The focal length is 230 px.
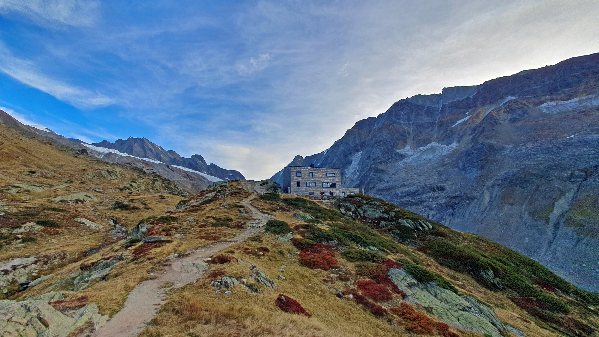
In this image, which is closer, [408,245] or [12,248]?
[12,248]

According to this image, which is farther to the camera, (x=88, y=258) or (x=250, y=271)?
(x=88, y=258)

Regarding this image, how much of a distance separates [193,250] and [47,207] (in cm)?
3728

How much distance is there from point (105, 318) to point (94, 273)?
1335 cm

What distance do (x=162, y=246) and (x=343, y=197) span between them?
57.4m

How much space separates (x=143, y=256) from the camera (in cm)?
2300

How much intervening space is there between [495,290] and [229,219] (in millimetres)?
40415

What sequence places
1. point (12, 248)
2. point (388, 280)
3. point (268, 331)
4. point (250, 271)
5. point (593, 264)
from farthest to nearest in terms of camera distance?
1. point (593, 264)
2. point (12, 248)
3. point (388, 280)
4. point (250, 271)
5. point (268, 331)

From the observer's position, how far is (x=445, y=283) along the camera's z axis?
81.1 feet

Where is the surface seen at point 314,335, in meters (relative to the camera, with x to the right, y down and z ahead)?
(0.78, 8.76, 12.27)

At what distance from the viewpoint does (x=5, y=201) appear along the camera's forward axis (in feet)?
140

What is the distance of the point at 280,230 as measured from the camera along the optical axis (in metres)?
37.3

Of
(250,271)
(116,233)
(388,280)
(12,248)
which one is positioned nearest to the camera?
(250,271)

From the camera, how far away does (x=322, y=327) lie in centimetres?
1369

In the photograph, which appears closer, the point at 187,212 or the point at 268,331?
the point at 268,331

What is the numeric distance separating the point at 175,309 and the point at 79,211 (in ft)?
170

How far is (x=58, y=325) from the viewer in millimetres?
10406

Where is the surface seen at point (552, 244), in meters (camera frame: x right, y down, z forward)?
(85.31, 25.70, 78.69)

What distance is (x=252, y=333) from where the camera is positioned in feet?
36.6

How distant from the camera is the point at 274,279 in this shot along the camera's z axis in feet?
69.7

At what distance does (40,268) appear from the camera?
25188 mm

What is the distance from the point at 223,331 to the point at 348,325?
29.6 feet

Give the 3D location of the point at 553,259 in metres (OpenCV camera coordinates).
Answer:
(79.87, 28.55, 73.31)
